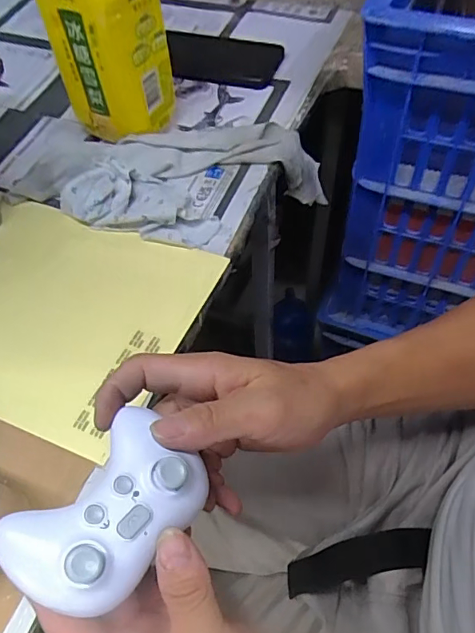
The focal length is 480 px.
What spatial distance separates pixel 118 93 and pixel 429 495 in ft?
1.52

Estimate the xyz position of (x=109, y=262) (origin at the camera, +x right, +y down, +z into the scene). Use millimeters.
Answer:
(-118, -40, 456)

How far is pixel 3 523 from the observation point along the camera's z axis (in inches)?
8.76

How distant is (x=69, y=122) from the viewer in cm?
58.4

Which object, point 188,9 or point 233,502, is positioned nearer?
point 233,502

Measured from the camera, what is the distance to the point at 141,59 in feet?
1.63

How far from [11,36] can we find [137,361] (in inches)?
23.68

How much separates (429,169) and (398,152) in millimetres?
39

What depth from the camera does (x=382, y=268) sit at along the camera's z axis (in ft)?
2.28

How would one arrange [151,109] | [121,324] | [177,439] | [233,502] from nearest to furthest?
[177,439] → [233,502] → [121,324] → [151,109]

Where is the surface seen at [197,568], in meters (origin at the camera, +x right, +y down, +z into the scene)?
(-0.020, 0.129, 0.219)

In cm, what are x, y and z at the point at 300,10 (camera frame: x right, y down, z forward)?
(7.9, -36.8, 70.9)

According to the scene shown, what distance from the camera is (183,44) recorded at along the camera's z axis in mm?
662

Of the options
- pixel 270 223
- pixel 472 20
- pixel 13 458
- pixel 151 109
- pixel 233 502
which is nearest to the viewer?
pixel 233 502

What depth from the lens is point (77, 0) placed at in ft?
1.48

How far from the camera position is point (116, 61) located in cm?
48.4

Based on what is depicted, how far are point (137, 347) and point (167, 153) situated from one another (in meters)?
0.22

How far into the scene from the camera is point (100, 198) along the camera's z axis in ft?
1.55

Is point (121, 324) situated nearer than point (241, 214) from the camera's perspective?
Yes

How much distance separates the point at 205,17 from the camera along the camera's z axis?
0.73 m

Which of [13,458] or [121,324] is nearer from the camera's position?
[13,458]

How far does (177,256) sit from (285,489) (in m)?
0.23

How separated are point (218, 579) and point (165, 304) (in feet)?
0.86
